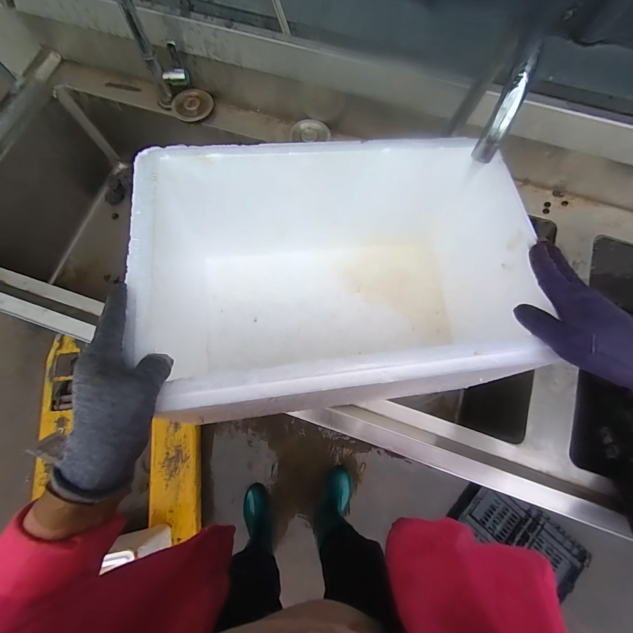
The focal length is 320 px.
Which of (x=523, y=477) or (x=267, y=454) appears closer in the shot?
(x=523, y=477)

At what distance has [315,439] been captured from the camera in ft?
3.878

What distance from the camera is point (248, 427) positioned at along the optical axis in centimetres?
118.9

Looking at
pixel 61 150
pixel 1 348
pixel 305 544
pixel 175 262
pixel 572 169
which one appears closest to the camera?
pixel 175 262

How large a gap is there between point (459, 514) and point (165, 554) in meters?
1.130

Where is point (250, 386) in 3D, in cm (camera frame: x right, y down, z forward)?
(-5.8, 6.1, 28.2)

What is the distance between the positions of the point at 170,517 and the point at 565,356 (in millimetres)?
1158

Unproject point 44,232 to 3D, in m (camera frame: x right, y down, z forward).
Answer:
(-0.636, -0.195, 0.758)

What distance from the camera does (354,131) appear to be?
68.2 centimetres

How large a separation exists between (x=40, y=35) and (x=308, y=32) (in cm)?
60.8

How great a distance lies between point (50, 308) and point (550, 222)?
2.936 feet

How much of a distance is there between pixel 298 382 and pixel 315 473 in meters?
0.992

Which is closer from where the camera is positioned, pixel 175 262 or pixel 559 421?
pixel 175 262

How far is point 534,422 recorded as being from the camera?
504mm

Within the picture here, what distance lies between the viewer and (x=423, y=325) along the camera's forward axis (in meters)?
0.529

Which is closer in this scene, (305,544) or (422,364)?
(422,364)

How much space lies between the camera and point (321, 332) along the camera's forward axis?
530 millimetres

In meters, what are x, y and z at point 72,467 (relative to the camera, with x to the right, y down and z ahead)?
(-0.172, 0.107, 0.229)

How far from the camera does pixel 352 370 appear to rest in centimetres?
29.5

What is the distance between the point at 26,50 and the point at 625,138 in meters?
1.488

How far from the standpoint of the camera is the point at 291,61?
1.951 ft

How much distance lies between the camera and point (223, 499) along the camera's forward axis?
44.15 inches

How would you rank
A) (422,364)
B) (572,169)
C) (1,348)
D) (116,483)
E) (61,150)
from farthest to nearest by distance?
(1,348) > (61,150) > (572,169) > (422,364) > (116,483)
